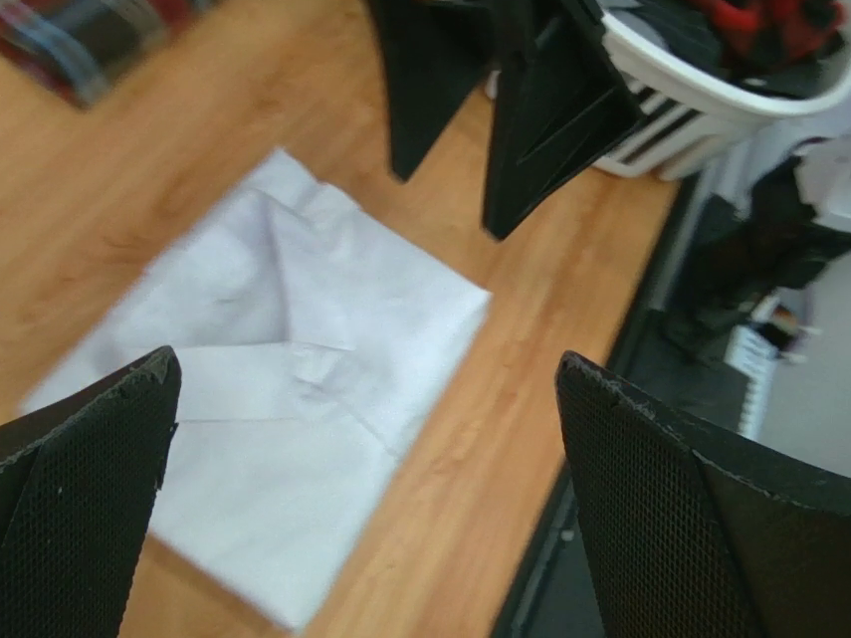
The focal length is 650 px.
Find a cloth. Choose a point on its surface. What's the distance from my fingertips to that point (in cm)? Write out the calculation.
Where the fingertips would meet: pixel (365, 368), depth ≈ 14.9 cm
Cloth: pixel (317, 320), depth ≈ 44.3 cm
Forward = object depth - fingertip depth = 44.3 - 14.9 = 29.4 cm
Right of the fingertips ≈ -3.4 cm
Down from the fingertips ≈ 0.5 cm
Total distance = √(forward² + right² + down²) = √(29.4² + (-3.4)² + 0.5²) = 29.6 cm
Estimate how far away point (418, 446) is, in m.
0.468
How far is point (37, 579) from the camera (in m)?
0.086
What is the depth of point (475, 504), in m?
0.465
